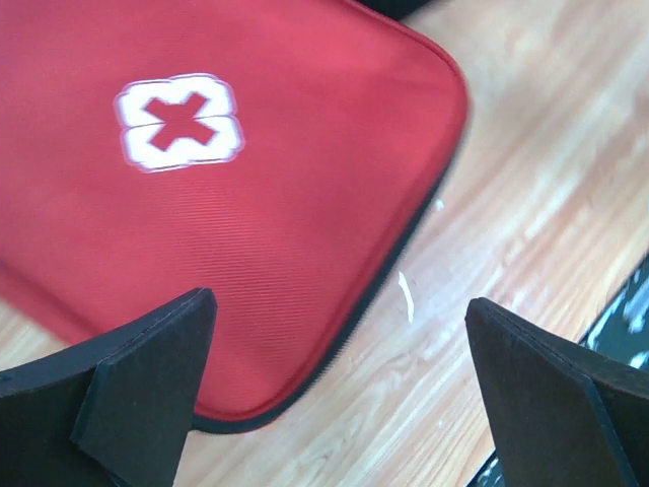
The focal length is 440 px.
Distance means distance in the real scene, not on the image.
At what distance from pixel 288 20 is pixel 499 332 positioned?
0.669 feet

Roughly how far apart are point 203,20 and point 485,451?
1.028 ft

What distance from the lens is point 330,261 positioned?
0.695 ft

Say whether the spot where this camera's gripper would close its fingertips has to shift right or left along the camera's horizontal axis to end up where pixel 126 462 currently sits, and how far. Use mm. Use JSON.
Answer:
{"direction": "left", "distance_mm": 46}

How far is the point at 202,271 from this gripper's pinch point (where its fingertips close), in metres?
0.088

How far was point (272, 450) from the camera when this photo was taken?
281 millimetres

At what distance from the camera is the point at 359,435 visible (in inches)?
11.15

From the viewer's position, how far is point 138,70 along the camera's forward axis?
232mm

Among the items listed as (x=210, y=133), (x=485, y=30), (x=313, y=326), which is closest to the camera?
(x=313, y=326)

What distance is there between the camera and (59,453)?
0.070m

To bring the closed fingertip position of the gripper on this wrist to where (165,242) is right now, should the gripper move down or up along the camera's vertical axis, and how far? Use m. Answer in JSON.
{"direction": "up", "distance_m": 0.020}

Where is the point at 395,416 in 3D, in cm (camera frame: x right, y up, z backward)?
(4.8, -11.4, -28.6)

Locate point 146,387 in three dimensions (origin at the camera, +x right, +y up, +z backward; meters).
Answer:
(-0.040, -0.033, -0.100)

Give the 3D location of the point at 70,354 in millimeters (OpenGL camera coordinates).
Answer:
(-52, -23, -91)

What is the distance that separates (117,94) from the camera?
0.228m

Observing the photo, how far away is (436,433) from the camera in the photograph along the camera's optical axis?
28.4cm

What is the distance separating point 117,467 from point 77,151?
180mm

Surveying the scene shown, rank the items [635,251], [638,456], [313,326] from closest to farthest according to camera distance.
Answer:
[638,456]
[313,326]
[635,251]

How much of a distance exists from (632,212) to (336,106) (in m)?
0.247

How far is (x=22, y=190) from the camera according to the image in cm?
21.6

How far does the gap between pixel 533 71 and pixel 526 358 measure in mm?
318

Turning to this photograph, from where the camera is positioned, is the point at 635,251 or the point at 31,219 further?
the point at 635,251

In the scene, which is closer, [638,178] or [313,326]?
[313,326]

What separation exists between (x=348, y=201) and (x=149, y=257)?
0.327 feet

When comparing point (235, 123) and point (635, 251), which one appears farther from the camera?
point (635, 251)

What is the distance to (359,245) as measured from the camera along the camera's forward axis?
214 millimetres

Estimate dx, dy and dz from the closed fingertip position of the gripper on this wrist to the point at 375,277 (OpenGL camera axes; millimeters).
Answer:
(20, 3, -65)
